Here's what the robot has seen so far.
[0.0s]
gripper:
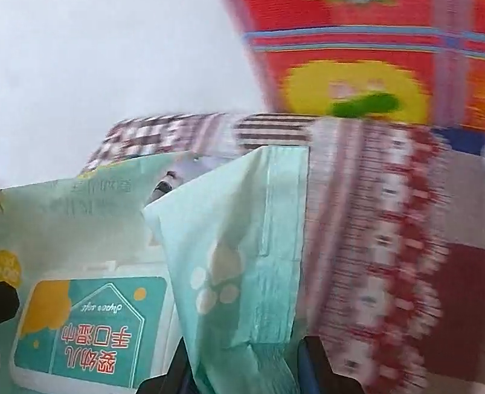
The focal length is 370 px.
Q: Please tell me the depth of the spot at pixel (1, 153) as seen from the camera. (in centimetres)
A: about 64.4 centimeters
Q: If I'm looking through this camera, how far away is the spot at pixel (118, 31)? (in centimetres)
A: about 31.1 centimeters
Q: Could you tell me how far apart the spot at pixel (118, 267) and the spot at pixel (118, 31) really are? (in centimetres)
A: about 25.7 centimeters
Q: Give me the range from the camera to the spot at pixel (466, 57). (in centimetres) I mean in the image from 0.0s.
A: about 20.6 centimeters
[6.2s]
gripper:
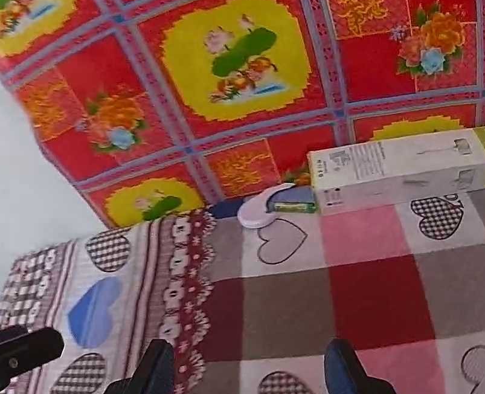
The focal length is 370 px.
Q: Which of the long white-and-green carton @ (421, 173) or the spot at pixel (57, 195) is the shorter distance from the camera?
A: the long white-and-green carton @ (421, 173)
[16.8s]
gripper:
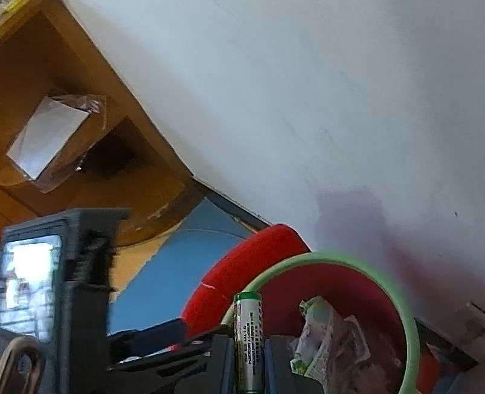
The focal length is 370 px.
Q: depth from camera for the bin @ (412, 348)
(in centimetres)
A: about 33.9 centimeters
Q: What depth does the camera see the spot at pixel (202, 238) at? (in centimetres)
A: about 109.8 centimeters
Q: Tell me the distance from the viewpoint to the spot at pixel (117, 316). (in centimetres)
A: about 103.7 centimeters
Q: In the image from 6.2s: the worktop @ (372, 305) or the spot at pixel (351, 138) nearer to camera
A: the worktop @ (372, 305)
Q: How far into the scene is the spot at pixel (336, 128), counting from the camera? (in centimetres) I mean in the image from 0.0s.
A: about 26.5 centimeters
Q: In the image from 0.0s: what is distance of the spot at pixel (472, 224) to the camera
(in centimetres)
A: about 18.3 centimeters
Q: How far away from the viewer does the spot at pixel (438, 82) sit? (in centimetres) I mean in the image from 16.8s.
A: about 23.3 centimeters
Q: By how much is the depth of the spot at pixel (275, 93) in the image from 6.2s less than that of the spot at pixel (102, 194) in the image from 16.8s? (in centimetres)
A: 89.9 centimeters
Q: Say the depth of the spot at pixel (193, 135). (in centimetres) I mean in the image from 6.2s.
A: about 35.0 centimeters
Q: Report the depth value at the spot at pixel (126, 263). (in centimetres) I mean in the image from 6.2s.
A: about 38.7 centimeters
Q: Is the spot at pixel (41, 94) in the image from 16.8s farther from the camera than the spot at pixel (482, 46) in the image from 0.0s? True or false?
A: true
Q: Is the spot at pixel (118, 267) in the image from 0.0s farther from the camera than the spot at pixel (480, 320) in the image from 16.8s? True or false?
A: false
